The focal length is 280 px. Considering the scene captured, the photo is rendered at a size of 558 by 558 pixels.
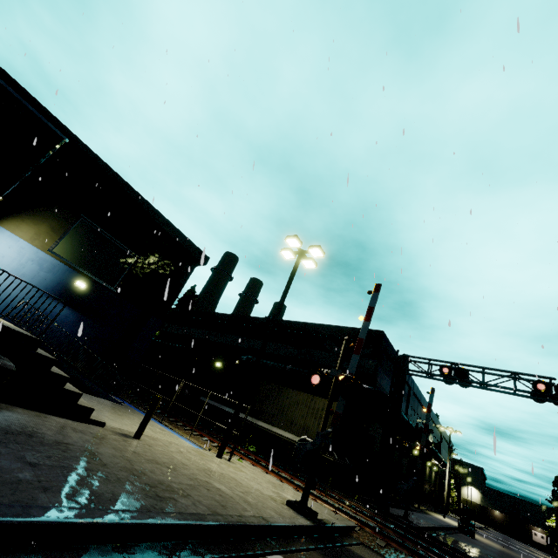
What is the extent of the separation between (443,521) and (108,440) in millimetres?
34392

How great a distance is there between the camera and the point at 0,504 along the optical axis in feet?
9.21

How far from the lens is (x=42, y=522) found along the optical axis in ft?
9.29

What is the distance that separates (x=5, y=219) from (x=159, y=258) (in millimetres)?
7750

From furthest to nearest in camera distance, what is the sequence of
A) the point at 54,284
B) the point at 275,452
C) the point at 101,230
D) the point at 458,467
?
1. the point at 458,467
2. the point at 275,452
3. the point at 101,230
4. the point at 54,284

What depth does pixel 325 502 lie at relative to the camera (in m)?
9.87

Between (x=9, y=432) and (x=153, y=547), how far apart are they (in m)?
3.21

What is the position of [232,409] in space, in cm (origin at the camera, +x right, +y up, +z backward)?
(-324, -906, -1939)

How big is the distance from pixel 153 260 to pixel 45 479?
16643 mm

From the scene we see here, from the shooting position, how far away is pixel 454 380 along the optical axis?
56.9 feet

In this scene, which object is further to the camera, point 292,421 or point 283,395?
point 283,395

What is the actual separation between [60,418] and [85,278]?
11304mm

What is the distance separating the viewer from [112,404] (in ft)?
41.9

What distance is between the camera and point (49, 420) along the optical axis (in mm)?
6223

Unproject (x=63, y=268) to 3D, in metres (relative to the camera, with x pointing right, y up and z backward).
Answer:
(-11.64, 0.54, -15.05)

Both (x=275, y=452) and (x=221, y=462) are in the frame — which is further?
(x=275, y=452)

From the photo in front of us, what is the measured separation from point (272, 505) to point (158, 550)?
4.42 meters

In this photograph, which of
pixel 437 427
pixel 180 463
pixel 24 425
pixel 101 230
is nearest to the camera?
pixel 24 425

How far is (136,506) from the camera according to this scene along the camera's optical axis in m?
4.00

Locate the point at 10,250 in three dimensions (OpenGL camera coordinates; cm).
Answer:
(-1295, 136, -1343)

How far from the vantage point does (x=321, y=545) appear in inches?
252

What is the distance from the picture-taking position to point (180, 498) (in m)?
5.00

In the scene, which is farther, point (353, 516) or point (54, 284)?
point (54, 284)
